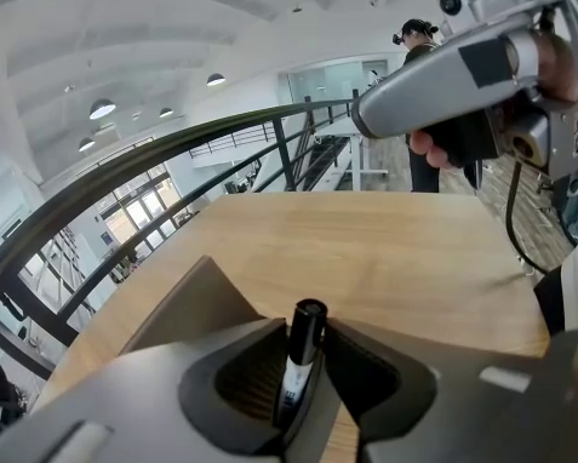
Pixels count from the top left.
| the black capped pen @ (298, 361) camera depth | 10cm |
| far object the spot at (398, 253) vs the spot at (389, 223) | the spot at (389, 223) |
| depth of the spot at (240, 179) | 698cm |
| measured depth of the spot at (273, 75) | 398cm |
| the spot at (325, 278) observed depth | 26cm |
| which farther the spot at (258, 240) vs the spot at (238, 78) | the spot at (238, 78) |
| point-to-point distance the spot at (398, 253)–the spot at (238, 78) | 586cm |
| range the black capped pen @ (298, 361) to the spot at (240, 179) | 745cm |
